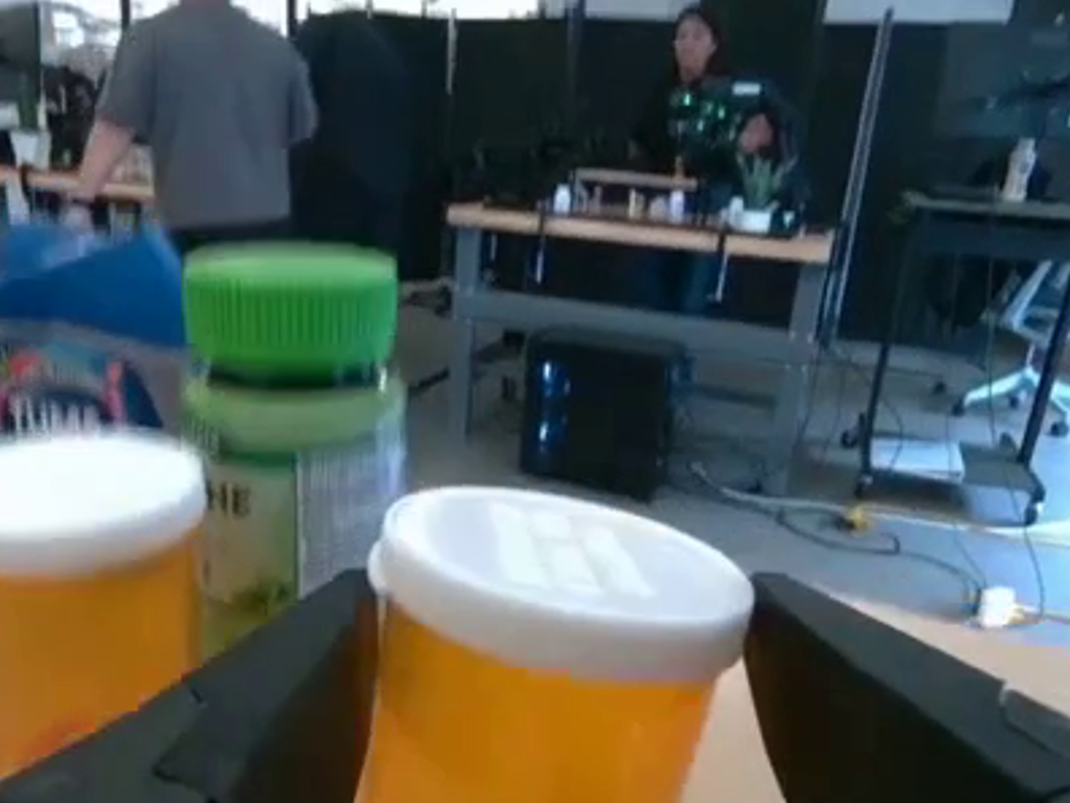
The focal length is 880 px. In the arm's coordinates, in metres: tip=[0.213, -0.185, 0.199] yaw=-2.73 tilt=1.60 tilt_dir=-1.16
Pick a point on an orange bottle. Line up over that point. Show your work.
Orange bottle: pixel (525, 720)
Spot straight below the gripper: (563, 608)
Gap right in the image ≈ -0.006 m
Gap up in the image ≈ -0.020 m
Image right, in the arm's axes = (cos(yaw), sin(yaw)) = (cos(-2.73), sin(-2.73)) = (-0.916, -0.400)
Image up, in the arm's axes = (-sin(yaw), cos(yaw)) = (0.400, -0.916)
Move = gap right * image right + gap up * image up = -0.006 * (-0.916, -0.400) + (-0.020) * (0.400, -0.916) = (-0.003, 0.021) m
Goal = tip + move = (0.213, -0.185) + (-0.003, 0.021) = (0.210, -0.164) m
Length of the move = sqrt((-0.003)^2 + 0.021^2) = 0.021 m
Lined up before moving (within 0.02 m)? 0.021 >= 0.02, so no
